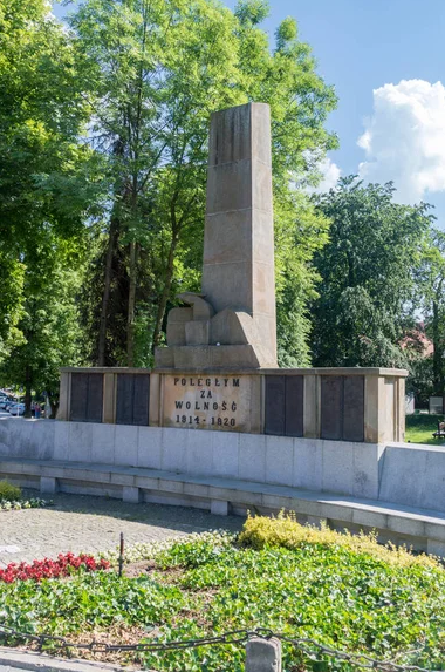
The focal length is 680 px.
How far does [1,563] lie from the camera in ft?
29.8

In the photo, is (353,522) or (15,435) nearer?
(353,522)

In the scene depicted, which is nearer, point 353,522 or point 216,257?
point 353,522

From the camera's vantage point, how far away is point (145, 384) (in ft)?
48.8

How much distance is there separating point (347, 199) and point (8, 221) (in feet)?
74.5

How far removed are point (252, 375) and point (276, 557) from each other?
17.0 ft

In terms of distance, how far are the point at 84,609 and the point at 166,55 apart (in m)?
16.0

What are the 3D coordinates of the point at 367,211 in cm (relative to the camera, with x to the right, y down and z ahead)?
(804, -690, 3795)

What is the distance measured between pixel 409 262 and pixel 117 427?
26933mm

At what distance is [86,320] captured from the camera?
1100 inches

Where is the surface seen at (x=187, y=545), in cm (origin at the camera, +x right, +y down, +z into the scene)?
(-46, 280, 917)

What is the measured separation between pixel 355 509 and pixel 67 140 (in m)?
14.1

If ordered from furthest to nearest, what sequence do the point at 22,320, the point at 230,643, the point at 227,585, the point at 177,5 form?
the point at 22,320
the point at 177,5
the point at 227,585
the point at 230,643

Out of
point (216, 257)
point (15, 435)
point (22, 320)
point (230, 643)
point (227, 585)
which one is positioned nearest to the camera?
point (230, 643)

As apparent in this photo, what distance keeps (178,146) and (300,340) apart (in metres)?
13.2

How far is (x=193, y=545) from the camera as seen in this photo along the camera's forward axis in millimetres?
9151

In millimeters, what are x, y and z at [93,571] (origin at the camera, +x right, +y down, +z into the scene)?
(-1568, 2851, 8306)

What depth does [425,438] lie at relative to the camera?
103 feet

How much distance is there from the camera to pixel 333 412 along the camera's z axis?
12.1m

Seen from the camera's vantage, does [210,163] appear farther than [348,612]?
Yes

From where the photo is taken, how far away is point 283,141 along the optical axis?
68.1 ft

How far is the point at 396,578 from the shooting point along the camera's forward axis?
23.8 ft

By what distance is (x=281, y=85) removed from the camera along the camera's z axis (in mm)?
21165
